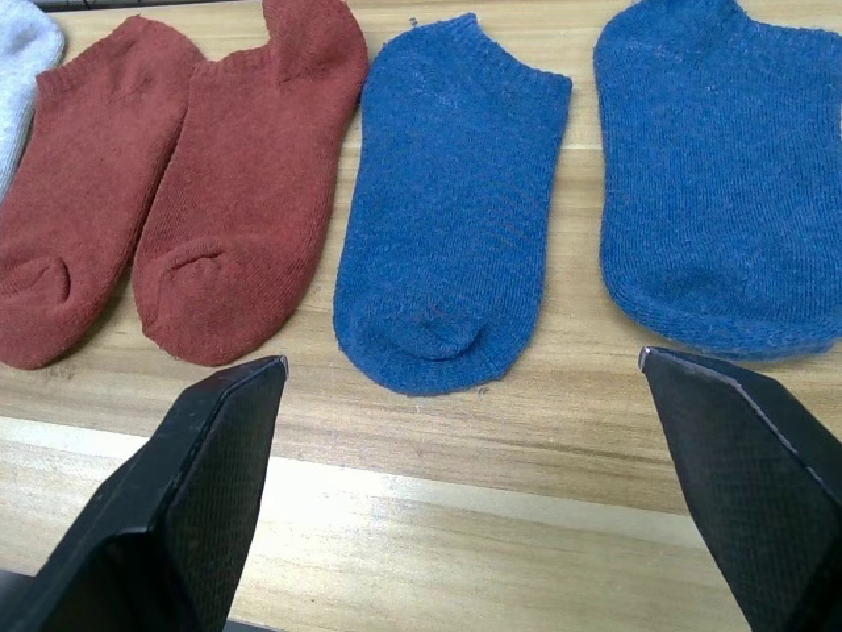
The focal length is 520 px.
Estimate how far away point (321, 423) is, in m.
0.192
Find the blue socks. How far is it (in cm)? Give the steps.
Location: (449, 224)
Opposite edges: (354, 191), (548, 219)
Size in pixels = √((548 - 354)² + (219 - 191)²) = 196 px
Real size ≈ 8.5 cm
Distance = focal length · real size / size in pixels = 520 · 8.5 / 196 = 22.6 cm
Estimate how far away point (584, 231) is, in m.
0.198
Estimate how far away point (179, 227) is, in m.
0.239
